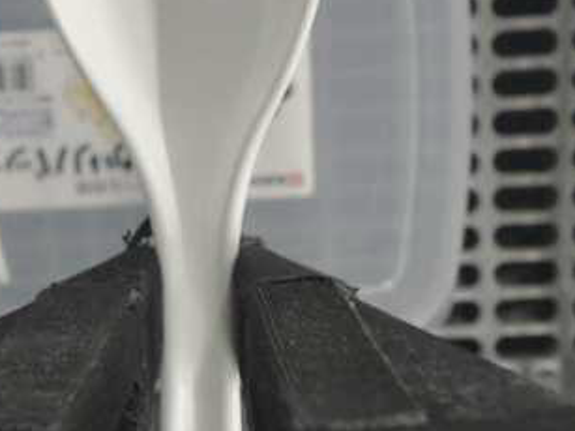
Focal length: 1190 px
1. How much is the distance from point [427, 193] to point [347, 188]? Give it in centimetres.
~2.5 cm
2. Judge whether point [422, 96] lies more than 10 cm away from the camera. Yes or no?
yes
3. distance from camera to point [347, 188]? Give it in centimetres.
~36.9 cm
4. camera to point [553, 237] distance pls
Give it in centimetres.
~45.8 cm
